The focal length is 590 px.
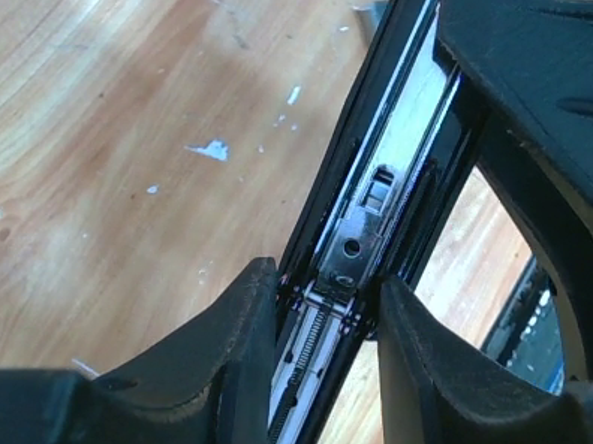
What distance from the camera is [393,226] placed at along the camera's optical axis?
0.144m

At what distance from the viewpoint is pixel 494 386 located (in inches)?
2.95

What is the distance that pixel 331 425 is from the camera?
0.987ft

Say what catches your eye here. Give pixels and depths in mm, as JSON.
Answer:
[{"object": "black stapler", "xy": [367, 201], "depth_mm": 142}]

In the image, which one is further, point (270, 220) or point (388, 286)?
point (270, 220)

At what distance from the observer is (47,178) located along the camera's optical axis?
19.6 centimetres

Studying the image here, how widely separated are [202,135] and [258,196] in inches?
1.42

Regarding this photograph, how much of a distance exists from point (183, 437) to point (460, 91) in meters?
0.109

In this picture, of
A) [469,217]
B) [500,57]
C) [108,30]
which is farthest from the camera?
[469,217]

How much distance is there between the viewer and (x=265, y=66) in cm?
23.2

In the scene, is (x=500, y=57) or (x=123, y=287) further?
(x=123, y=287)

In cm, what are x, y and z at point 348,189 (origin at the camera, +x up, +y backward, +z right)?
(0.8, -14.2, 1.3)

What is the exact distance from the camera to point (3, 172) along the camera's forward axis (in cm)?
18.8

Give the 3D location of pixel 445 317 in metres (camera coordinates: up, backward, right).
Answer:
(-0.055, -0.336, 0.086)

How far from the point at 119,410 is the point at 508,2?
0.120m

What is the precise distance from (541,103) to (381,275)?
0.056 m

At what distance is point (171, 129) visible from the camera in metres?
0.216

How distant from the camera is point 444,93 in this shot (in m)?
0.138
